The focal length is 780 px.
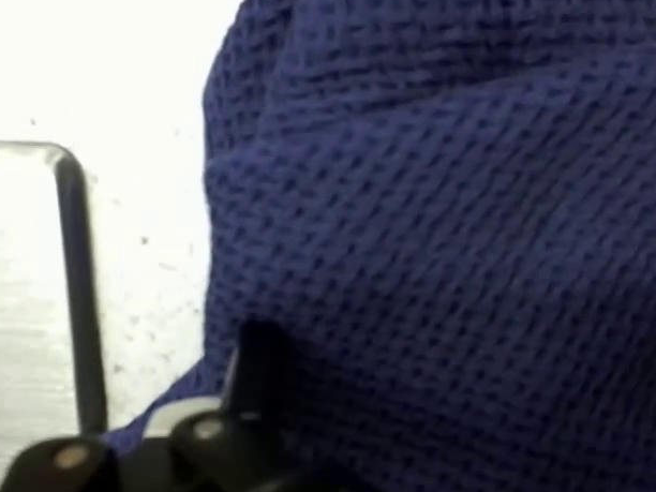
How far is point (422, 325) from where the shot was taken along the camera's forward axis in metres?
0.143

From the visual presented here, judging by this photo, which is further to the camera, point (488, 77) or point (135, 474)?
point (488, 77)

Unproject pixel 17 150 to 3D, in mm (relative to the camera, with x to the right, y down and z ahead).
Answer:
(-75, -23, 192)

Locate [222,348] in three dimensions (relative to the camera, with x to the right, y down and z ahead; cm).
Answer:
(-2.1, 2.0, 15.2)

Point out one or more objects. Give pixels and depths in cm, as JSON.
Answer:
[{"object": "dark blue cloth", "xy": [502, 227], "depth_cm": 14.3}, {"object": "steel sink", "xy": [9, 250], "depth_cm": 19.3}]

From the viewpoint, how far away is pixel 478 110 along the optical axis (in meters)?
0.139

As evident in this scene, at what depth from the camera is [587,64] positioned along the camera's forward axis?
0.142m

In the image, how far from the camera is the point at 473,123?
0.454 ft

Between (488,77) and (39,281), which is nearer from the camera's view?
(488,77)

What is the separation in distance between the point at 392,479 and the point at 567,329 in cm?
4.4

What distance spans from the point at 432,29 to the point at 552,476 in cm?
8.8

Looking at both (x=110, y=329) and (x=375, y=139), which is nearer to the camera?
(x=375, y=139)

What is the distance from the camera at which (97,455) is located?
4.20 inches

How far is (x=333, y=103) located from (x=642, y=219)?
61 mm

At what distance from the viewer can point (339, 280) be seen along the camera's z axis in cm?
14.1

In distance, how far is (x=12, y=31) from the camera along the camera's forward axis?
19.3cm

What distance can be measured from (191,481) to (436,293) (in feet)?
0.189

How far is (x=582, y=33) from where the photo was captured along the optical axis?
0.146 meters
